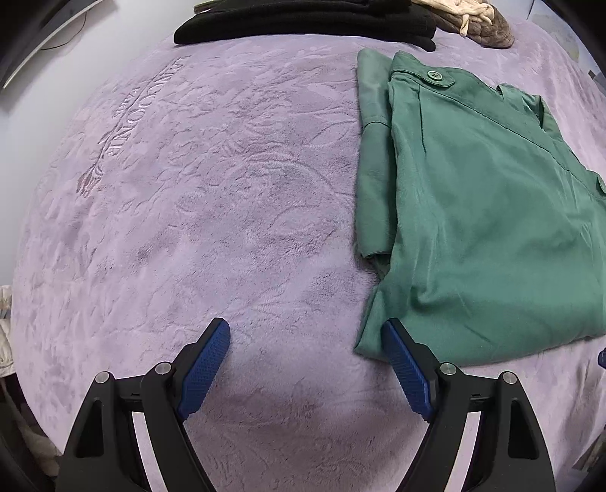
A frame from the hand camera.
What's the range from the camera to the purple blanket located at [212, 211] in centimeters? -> 15.7
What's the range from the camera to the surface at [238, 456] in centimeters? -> 10.9
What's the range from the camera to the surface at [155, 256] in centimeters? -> 15.1
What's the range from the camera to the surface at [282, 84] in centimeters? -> 18.8
